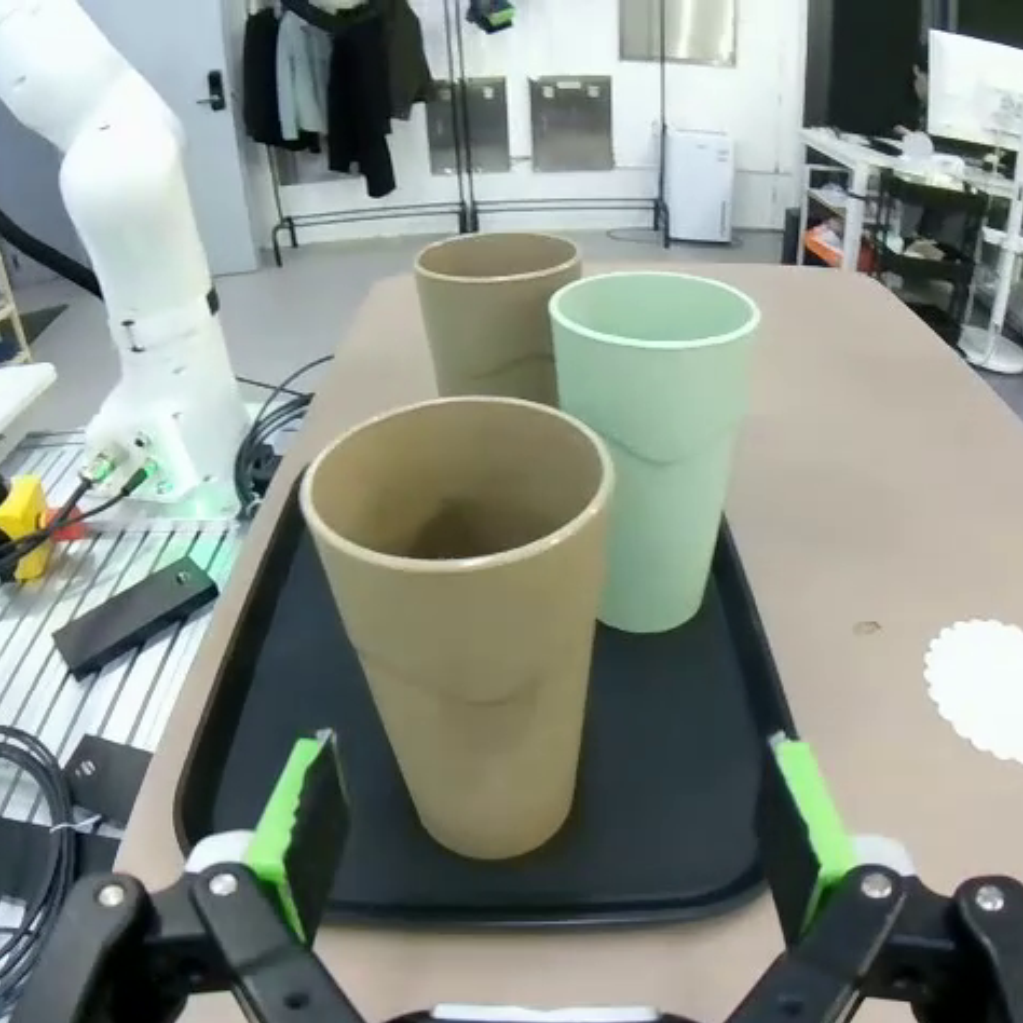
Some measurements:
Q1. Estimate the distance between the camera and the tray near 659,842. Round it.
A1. About 29 cm.

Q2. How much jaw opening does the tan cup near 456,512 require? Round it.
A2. Close to 7 cm.

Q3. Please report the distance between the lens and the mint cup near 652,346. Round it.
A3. About 27 cm from the camera.

